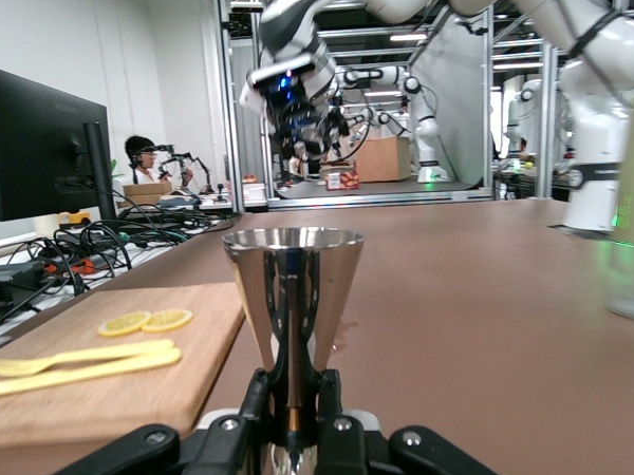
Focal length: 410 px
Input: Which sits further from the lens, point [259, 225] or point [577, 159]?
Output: Point [259, 225].
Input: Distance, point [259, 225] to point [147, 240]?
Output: I'd say 36.3 cm.
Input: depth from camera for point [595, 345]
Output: Around 38.5 cm.
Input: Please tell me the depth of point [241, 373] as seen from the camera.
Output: Looks like 38.0 cm.
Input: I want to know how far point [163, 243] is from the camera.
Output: Around 113.3 cm.
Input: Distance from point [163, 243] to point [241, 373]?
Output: I'd say 84.0 cm.
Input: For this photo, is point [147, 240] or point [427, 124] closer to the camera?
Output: Point [147, 240], by the look of it.
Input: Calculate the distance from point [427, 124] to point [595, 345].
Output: It comes to 261.8 cm.
